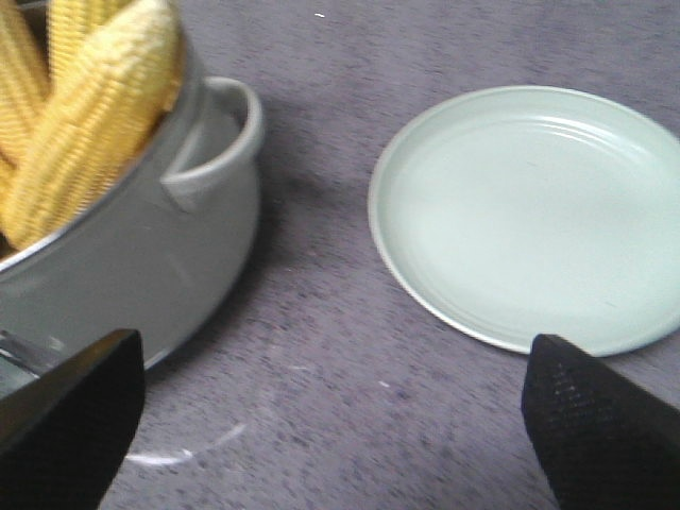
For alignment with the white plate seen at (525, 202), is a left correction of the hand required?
no

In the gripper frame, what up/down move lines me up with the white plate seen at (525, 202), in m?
0.032 metres down

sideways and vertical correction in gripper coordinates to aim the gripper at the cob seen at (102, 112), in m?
0.104 metres to the left, 0.039 metres up

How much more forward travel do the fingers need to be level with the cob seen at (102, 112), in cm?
13.7 centimetres

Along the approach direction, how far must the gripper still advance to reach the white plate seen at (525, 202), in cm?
23.0 centimetres

